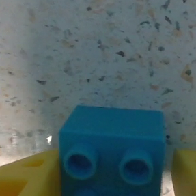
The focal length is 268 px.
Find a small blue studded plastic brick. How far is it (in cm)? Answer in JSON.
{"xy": [110, 171], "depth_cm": 7.9}
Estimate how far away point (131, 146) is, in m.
0.076
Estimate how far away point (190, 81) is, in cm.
8.9
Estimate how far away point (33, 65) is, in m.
0.096
